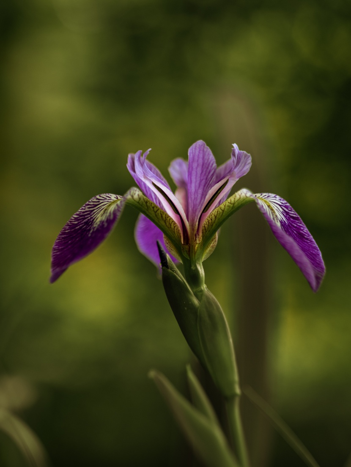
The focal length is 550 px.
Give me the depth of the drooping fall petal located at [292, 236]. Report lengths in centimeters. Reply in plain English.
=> Around 19.2 cm.
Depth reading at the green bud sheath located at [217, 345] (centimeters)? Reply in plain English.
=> Depth: 18.0 cm.
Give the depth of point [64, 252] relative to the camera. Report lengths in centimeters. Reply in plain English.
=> Somewhere near 18.2 cm.
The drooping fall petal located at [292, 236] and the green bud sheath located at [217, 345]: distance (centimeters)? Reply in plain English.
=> About 4.7 cm.
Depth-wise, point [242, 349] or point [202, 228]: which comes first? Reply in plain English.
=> Point [202, 228] is nearer the lens.
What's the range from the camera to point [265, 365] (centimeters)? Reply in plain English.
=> About 25.9 cm.
